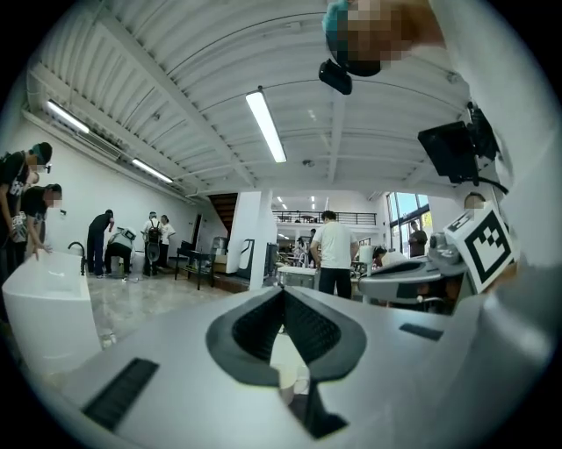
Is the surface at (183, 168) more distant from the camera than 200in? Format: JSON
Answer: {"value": false}
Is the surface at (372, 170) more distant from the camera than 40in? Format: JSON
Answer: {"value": true}
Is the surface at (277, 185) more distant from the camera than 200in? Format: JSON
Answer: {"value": false}
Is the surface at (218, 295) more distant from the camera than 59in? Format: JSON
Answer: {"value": true}
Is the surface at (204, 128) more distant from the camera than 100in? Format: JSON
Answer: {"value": false}
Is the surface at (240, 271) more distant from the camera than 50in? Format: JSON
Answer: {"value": true}
